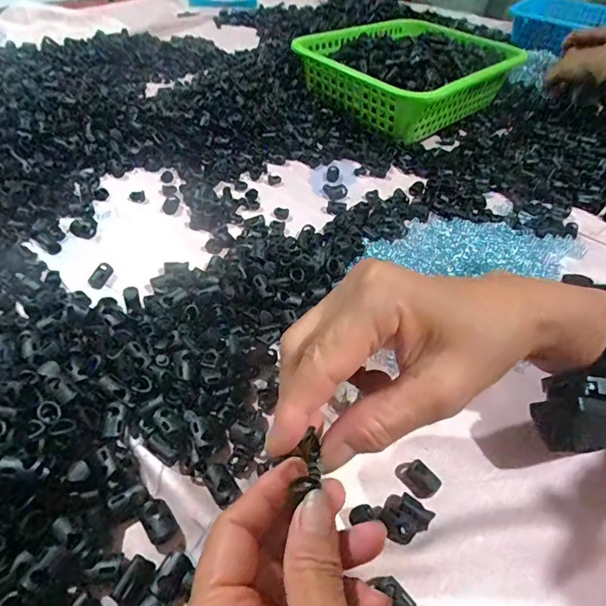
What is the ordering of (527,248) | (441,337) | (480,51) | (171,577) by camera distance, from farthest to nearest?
(480,51), (527,248), (171,577), (441,337)

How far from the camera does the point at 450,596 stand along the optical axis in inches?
8.73

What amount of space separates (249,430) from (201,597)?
0.112 metres

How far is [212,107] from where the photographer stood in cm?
52.5

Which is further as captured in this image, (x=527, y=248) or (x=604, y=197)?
(x=604, y=197)

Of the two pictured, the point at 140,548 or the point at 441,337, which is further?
the point at 140,548

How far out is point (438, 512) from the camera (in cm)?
24.6

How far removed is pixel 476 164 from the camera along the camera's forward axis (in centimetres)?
52.0

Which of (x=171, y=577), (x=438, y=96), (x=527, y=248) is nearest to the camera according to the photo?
(x=171, y=577)

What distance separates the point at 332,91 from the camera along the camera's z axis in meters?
0.550

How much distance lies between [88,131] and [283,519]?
1.495ft

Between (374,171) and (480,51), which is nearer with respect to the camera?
(374,171)

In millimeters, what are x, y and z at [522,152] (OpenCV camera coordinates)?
(277, -190, 547)

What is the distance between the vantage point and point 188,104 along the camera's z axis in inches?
20.49

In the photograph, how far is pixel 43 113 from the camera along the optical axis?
46.1 centimetres

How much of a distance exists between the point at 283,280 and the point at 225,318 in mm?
54

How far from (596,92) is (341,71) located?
359mm

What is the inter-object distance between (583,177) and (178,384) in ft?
1.663

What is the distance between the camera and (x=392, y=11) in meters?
0.823

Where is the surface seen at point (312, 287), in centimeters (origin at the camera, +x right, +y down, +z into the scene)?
(0.8, -1.2, 33.7)

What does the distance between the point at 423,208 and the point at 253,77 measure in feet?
0.920

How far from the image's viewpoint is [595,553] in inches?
9.37

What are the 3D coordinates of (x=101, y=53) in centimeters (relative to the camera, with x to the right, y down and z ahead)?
(-28.9, -35.8, 64.2)
